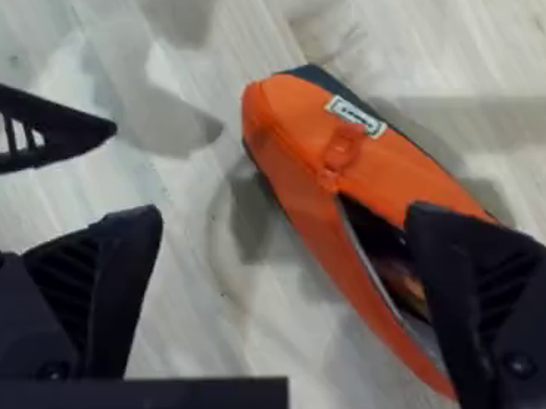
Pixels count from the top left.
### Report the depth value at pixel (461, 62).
35.7 centimetres

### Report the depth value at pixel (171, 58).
39.0 centimetres

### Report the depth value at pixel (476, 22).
35.2 centimetres

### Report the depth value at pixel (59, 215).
42.5 centimetres

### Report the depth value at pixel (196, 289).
41.4 centimetres

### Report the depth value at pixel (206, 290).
41.3 centimetres

